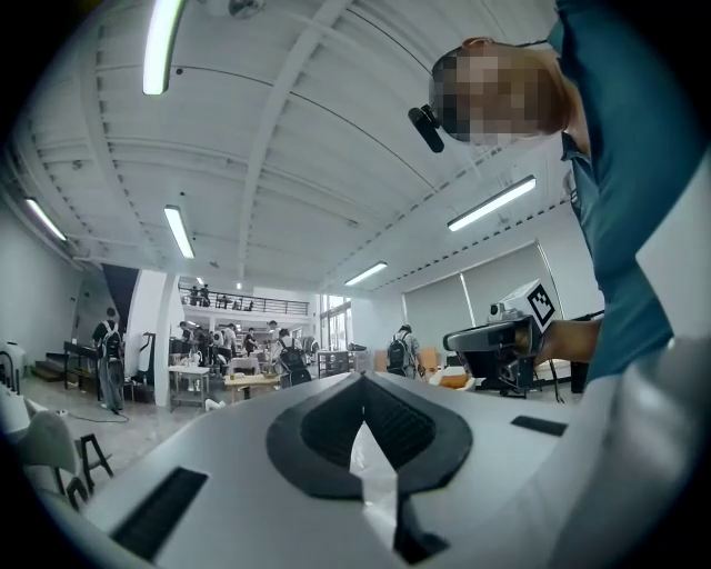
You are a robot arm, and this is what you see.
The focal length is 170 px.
How far would I have to move to get from pixel (268, 213) to pixel (483, 275) in a straight line (metres)?
Answer: About 4.03 m apart.
How far would I have to move to get from pixel (481, 277) to pixel (392, 217) in a straight line (metres)?
Answer: About 2.42 m apart.
How far would I have to move to get from pixel (288, 339) to pixel (270, 161) in a straight line (metres)?
Answer: About 2.29 m apart.
For this photo, is pixel (392, 217) or pixel (483, 275) closer to the camera?
Answer: Pixel (392, 217) is nearer the lens.
Find the depth of pixel (262, 198). I need it in metres.
Answer: 1.67 m.
If you measured from the camera, how much farther would pixel (288, 339) be than pixel (270, 161) (metres)?
Answer: About 1.11 m further away.
